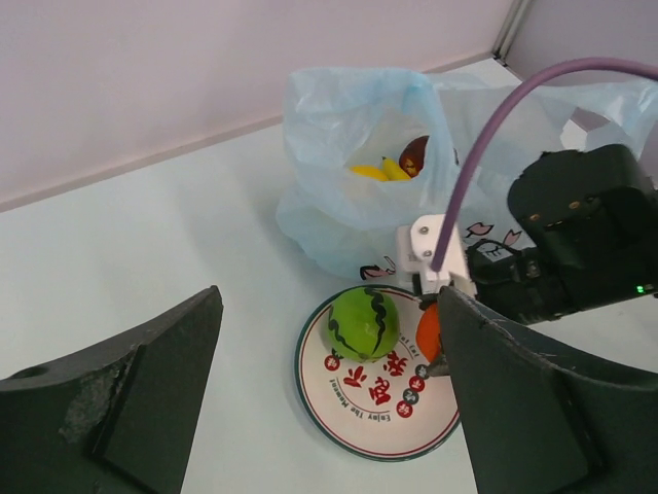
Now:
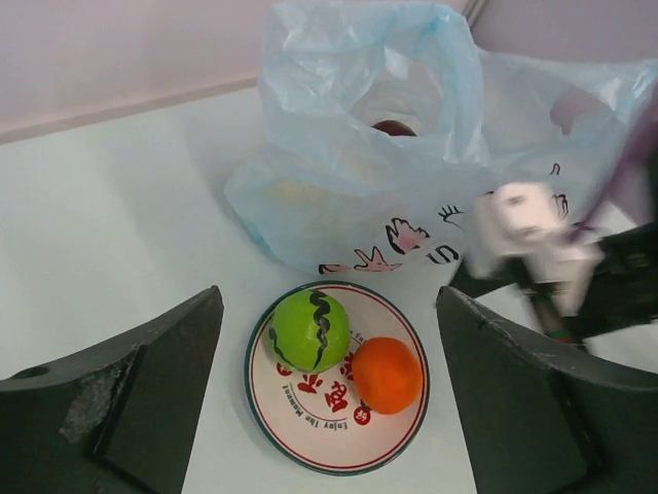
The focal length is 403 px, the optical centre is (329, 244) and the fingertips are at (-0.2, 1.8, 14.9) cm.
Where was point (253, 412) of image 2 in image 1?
[303, 402]
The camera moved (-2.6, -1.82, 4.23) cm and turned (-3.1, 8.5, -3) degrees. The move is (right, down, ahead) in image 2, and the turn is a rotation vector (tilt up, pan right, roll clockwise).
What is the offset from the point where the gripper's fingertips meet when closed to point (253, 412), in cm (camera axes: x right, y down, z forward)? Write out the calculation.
In image 1: (303, 402)
Lens distortion: small
Corrected for the turn = (303, 402) rotated by (3.1, -8.5, 3) degrees = (235, 377)
Shift in y = 377 − 412 = -35 px
Pixels from centre = 377 − 244 = 133 px
Depth = (focal length × move down − pixels from centre × move ahead) ÷ shift = (403 × (-1.82) − 133 × 4.23) ÷ (-35) = (-733.46 − 562.59) ÷ (-35) = -1296.05 ÷ (-35) = 37.0 cm
Right of the camera = (x − centre x) × depth ÷ focal length = (253 − 329) × 37.0 ÷ 403 = -7.0 cm
Down from the camera = (y − centre y) × depth ÷ focal length = (412 − 244) × 37.0 ÷ 403 = 15.4 cm
Offset = (right, down, depth) − fingertips = (-7.0, 15.4, 37.0) − (-0.2, 1.8, 14.9) = (-6.8, 13.6, 22.1) cm
Between the fingers? no
